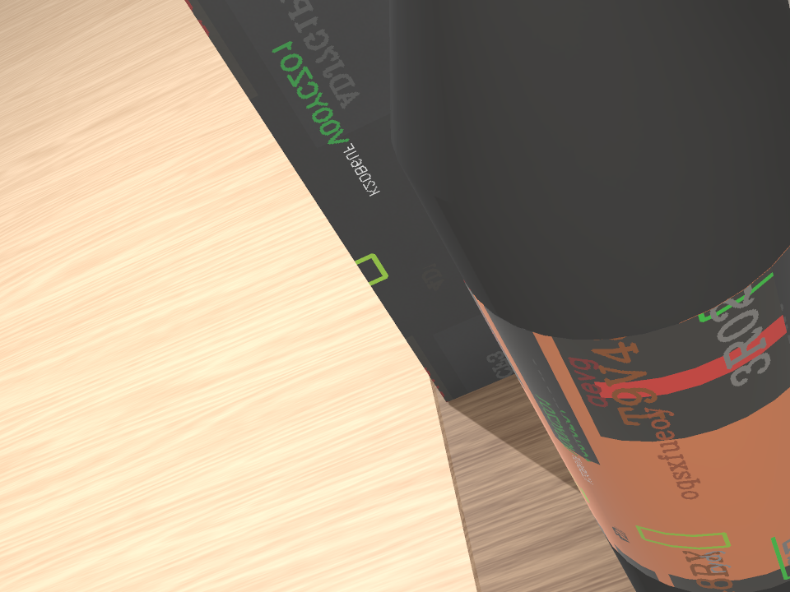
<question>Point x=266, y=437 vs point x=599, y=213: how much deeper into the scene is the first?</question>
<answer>approximately 1.24 m</answer>
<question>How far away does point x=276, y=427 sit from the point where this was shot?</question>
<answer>approximately 1.41 m</answer>
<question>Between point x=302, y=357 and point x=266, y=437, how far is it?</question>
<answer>approximately 0.14 m</answer>
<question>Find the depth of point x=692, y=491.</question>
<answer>approximately 0.23 m</answer>
